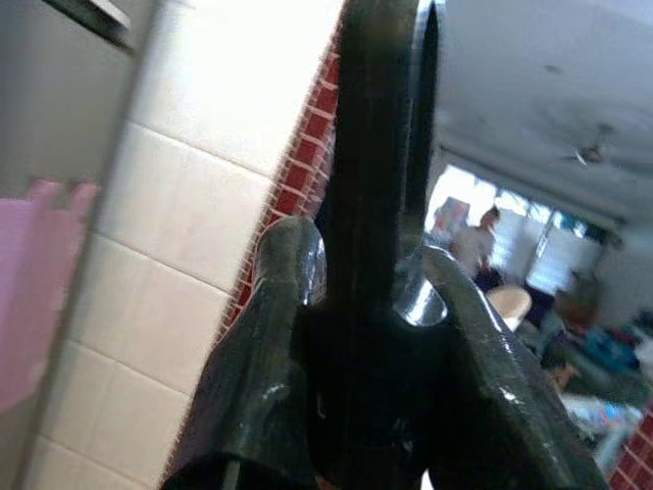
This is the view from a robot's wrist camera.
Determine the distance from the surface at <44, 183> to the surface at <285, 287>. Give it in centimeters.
64.7 cm
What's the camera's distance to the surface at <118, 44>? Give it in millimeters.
649 mm
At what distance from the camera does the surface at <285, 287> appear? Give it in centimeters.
7.0 cm
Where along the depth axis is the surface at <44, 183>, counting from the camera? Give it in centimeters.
57.8 cm
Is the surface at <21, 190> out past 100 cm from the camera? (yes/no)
no
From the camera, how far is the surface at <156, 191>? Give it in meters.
0.800 m
